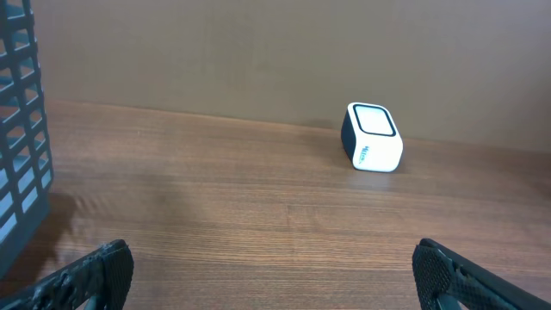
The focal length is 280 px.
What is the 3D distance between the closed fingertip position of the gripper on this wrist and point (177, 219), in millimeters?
271

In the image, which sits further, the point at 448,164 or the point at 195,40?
the point at 448,164

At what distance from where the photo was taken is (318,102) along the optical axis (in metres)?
0.615

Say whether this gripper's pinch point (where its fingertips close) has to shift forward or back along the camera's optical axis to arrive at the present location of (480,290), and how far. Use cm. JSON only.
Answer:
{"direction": "back", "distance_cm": 3.0}

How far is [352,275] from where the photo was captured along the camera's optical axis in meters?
0.304

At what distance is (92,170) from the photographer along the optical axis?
390 millimetres

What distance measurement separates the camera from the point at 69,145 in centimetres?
43.6

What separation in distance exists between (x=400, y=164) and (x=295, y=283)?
0.367 m

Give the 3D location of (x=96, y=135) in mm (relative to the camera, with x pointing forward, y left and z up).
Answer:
(473, 306, 34)

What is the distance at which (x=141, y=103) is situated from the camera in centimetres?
59.1

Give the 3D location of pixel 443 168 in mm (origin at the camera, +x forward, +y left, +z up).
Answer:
(560, -339, -26)

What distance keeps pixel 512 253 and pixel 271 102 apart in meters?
0.475

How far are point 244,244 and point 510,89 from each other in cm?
69.8

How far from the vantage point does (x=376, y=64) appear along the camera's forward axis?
581 mm

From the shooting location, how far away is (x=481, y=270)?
70mm

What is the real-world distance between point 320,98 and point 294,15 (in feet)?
0.581

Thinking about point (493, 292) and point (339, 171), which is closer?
point (493, 292)

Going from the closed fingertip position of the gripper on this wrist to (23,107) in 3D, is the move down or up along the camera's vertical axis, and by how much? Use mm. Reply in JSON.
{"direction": "up", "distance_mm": 74}

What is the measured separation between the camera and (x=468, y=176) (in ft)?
1.797

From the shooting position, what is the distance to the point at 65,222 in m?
0.306

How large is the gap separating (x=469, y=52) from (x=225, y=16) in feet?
1.665

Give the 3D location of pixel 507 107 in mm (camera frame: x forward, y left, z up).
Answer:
(653, -548, 114)

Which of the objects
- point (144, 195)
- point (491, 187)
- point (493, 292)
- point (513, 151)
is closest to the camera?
point (493, 292)

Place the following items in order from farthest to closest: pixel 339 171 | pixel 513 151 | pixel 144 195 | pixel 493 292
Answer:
1. pixel 513 151
2. pixel 339 171
3. pixel 144 195
4. pixel 493 292

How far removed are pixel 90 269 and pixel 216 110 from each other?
558mm

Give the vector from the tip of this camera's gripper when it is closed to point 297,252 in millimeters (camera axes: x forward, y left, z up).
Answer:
(225, -26, -78)

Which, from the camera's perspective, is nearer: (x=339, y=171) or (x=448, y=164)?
(x=339, y=171)
